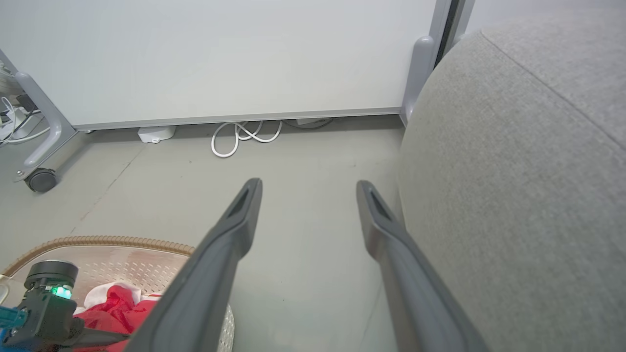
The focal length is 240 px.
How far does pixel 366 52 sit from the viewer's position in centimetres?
50.3

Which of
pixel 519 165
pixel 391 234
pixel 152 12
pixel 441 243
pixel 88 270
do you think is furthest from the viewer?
pixel 152 12

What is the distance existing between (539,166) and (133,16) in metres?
0.665

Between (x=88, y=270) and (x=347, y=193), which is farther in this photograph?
(x=347, y=193)

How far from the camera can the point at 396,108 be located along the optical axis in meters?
0.603

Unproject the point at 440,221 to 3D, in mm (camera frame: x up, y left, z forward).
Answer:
(-42, -117, 213)

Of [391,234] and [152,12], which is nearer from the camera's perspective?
[391,234]

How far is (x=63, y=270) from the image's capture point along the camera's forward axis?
231 mm

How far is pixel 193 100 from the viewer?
1.949 feet

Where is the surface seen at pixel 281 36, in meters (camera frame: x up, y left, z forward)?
(0.285, 0.058, 0.484)

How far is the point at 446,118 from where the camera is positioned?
22.3 cm

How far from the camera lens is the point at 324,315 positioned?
36.2 cm

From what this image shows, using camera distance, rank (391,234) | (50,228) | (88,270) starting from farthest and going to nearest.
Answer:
(50,228) > (88,270) > (391,234)

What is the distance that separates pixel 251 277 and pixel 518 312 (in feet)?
1.231

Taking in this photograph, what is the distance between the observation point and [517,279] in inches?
4.85

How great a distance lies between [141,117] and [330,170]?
20.84 inches

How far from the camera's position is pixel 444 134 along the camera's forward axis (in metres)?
0.222

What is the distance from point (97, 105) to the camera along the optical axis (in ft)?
1.998

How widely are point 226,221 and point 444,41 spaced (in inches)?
23.42

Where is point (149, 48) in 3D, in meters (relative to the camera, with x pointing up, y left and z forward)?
(0.277, 0.349, 0.505)

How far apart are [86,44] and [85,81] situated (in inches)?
4.19

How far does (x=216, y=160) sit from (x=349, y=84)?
1.268 ft

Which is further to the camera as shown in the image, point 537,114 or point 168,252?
point 168,252
